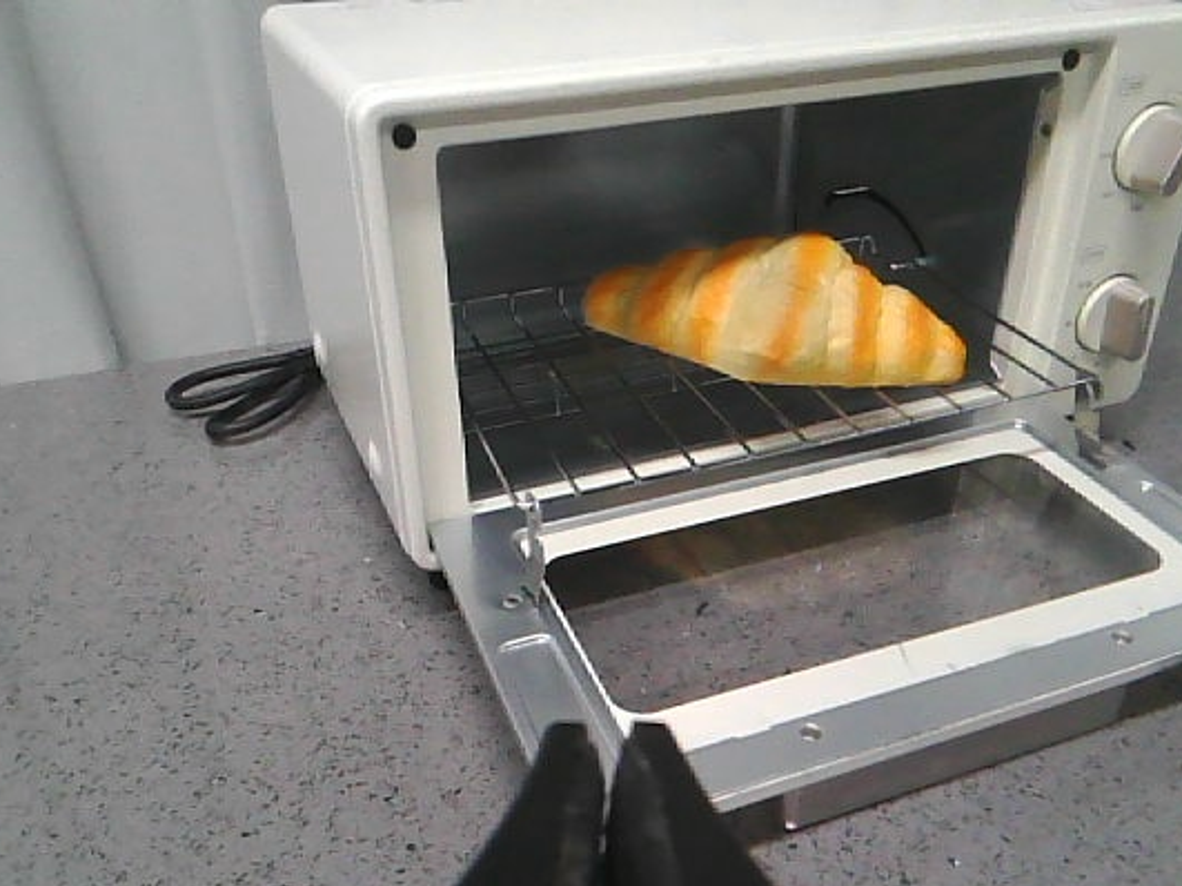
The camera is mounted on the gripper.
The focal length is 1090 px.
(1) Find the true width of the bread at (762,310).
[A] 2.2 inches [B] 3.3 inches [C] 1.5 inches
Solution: [A]
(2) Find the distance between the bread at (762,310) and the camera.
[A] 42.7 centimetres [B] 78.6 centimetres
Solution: [A]
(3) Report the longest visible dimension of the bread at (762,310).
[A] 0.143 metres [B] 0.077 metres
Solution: [A]
